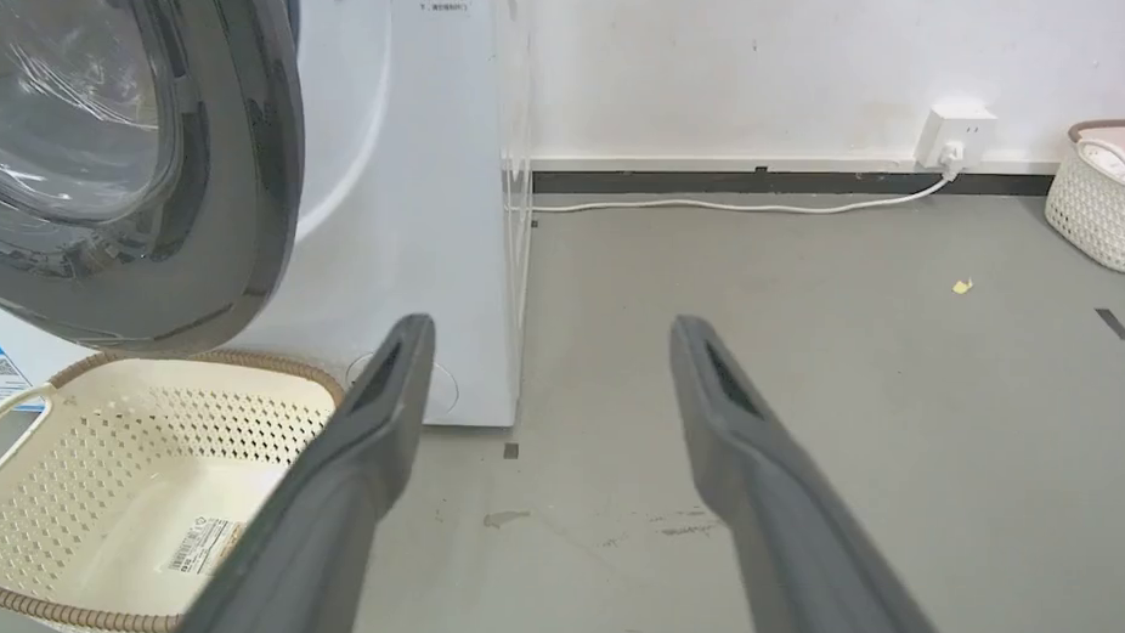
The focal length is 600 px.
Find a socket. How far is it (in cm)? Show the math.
Pixel: (961, 123)
Endpoints: (924, 124), (985, 148)
Size in pixels = √((985 − 924)² + (148 − 124)²) = 66 px
Physical size ≈ 10.7 cm
Distance from the camera = focal length × physical size ÷ size in pixels = 600 × 10.7 ÷ 66 = 97.3 cm
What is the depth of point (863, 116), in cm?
96.3
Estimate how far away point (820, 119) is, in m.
0.97
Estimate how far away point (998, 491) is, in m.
0.60
